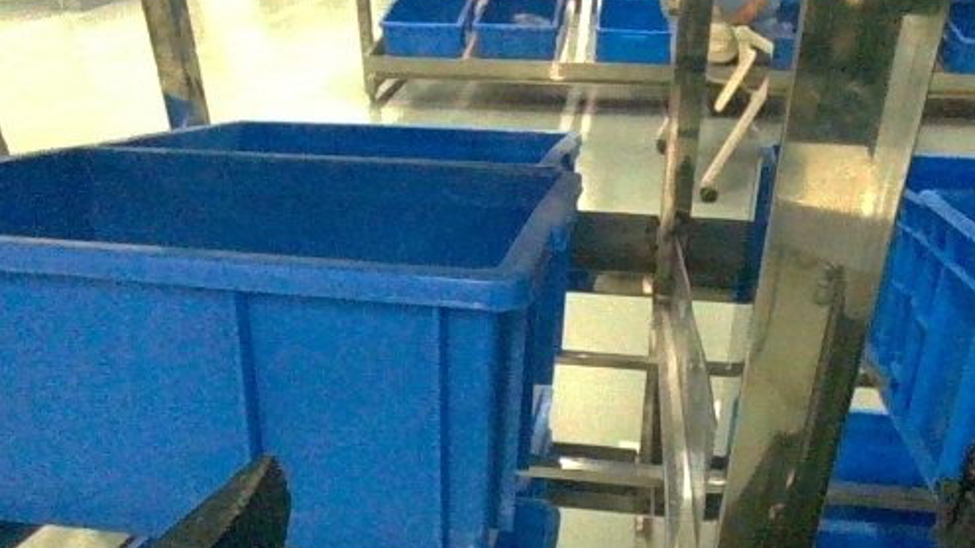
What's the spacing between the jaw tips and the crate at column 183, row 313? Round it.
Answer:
~0.34 meters
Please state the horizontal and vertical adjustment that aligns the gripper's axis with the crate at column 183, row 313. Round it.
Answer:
left by 0.19 meters / down by 0.13 meters
